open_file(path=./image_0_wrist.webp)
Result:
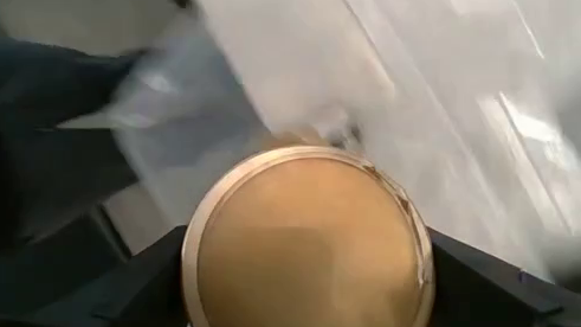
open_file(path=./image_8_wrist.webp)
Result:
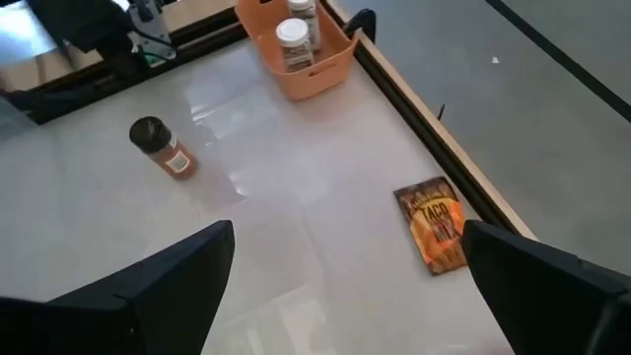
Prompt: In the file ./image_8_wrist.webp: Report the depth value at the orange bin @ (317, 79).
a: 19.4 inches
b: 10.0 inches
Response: a: 19.4 inches

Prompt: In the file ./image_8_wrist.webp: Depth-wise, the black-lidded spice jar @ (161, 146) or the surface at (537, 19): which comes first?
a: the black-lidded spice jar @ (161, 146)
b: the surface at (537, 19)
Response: a: the black-lidded spice jar @ (161, 146)

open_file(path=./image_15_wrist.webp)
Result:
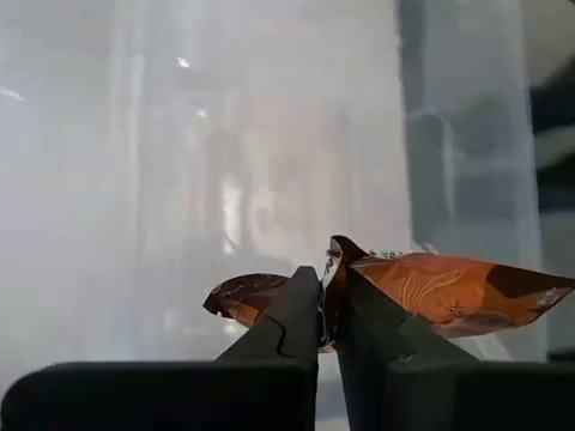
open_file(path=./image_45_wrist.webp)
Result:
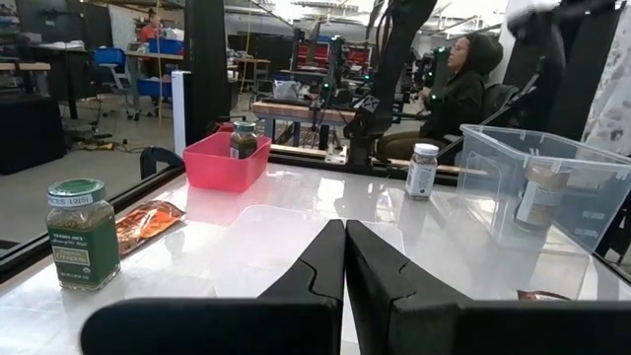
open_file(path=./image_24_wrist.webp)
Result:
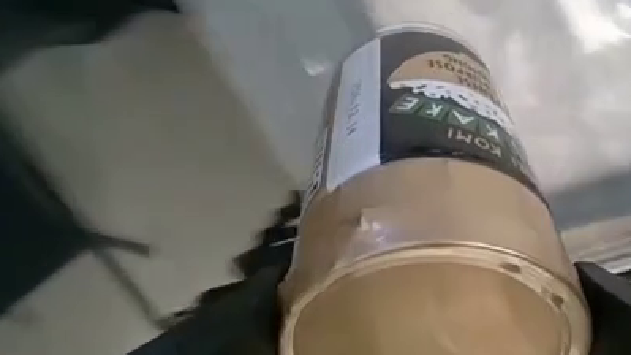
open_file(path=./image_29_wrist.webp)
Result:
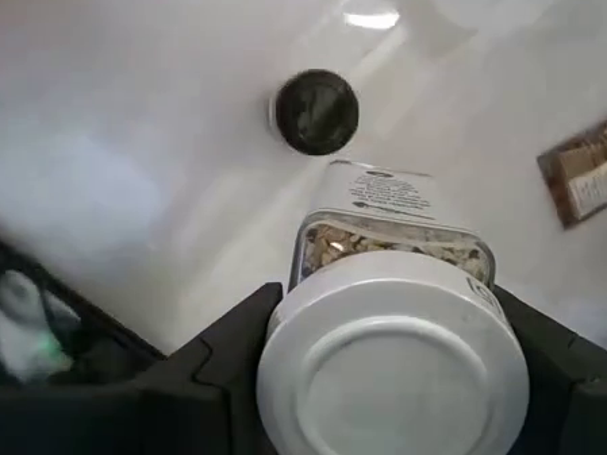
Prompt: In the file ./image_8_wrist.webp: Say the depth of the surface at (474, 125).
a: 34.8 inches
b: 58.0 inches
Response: b: 58.0 inches

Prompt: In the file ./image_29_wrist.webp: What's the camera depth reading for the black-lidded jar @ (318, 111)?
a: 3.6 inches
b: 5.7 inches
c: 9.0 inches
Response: c: 9.0 inches

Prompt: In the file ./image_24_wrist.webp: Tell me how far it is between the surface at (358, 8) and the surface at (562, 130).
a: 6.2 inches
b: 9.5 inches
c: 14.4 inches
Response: a: 6.2 inches

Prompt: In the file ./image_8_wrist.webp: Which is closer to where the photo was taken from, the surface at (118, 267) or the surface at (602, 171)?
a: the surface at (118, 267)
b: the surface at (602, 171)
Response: a: the surface at (118, 267)

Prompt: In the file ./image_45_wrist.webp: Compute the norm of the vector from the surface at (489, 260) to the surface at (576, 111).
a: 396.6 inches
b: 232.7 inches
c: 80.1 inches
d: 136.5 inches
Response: d: 136.5 inches

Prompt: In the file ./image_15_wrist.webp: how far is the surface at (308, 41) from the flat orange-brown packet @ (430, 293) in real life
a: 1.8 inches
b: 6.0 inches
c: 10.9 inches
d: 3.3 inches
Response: c: 10.9 inches

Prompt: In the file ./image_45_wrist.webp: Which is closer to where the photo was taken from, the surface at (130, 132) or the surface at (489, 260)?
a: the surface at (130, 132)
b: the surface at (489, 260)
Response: b: the surface at (489, 260)

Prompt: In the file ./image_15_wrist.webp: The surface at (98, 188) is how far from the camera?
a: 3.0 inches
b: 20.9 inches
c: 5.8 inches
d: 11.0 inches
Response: d: 11.0 inches

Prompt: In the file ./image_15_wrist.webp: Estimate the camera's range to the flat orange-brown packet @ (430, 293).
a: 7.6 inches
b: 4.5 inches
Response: b: 4.5 inches

